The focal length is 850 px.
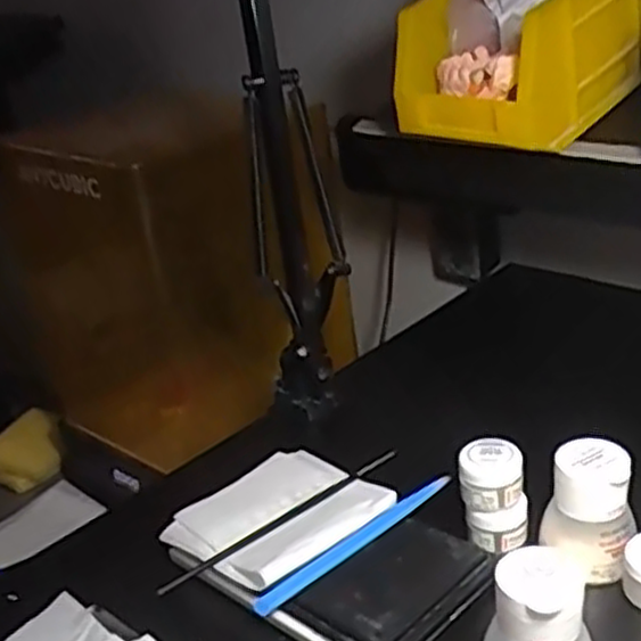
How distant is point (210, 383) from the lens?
786mm

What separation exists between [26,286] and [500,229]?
0.61m

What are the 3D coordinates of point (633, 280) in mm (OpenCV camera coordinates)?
(273, -35, 732)

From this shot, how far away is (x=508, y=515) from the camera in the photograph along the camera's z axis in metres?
0.45

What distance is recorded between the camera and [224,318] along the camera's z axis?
0.74 m

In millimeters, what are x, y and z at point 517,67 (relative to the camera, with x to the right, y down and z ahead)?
(112, -143, 487)

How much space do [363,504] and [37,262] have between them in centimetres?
71.1

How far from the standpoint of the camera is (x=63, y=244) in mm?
1037

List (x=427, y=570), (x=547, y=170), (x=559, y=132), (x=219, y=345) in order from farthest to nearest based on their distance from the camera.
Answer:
(x=219, y=345) → (x=547, y=170) → (x=559, y=132) → (x=427, y=570)

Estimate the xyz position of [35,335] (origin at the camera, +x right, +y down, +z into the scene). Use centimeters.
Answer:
(-38.0, 2.1, 116.8)

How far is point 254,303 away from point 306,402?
13.9 centimetres

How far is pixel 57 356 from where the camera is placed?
1.21 meters

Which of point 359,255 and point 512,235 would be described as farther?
point 359,255

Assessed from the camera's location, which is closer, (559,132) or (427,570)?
(427,570)

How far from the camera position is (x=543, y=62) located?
1.536 ft

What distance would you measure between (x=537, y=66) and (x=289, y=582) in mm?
303

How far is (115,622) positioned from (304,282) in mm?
245

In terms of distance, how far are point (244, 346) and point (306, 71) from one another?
0.888ft

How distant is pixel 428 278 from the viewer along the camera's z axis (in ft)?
2.90

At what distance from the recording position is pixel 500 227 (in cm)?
78.2

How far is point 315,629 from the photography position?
0.40 m

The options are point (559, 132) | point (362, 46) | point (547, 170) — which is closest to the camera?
point (559, 132)

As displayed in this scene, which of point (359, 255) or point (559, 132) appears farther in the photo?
point (359, 255)
